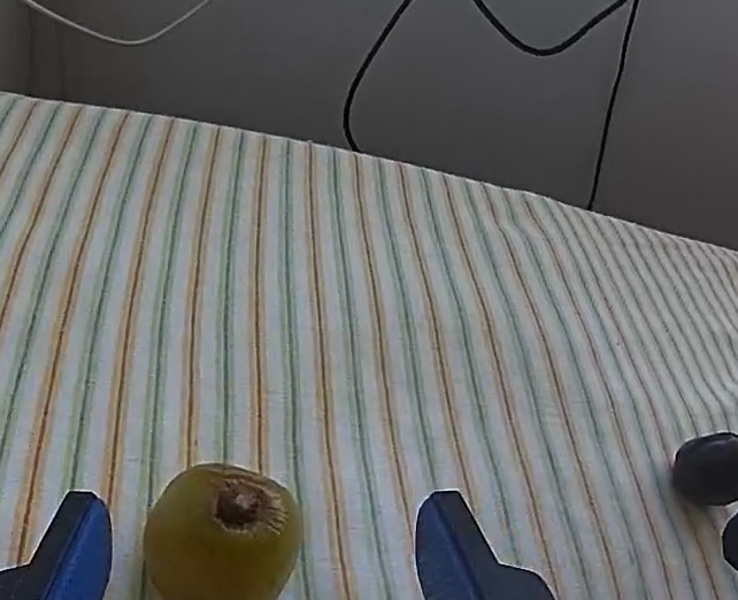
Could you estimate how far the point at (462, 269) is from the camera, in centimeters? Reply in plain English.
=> Looking through the camera, the point at (462, 269) is about 24.8 cm away.
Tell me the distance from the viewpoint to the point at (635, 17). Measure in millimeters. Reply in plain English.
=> The estimated depth of the point at (635, 17) from the camera is 447 mm.
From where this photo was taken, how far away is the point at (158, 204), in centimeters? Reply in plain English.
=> The range from the camera to the point at (158, 204) is 22.7 cm.
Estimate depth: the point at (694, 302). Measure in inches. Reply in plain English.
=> The camera is separated from the point at (694, 302) by 11.3 in.
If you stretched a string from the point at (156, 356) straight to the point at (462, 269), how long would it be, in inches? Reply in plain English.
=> As the crow flies, the point at (156, 356) to the point at (462, 269) is 4.5 in.
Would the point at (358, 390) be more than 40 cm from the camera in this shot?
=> no
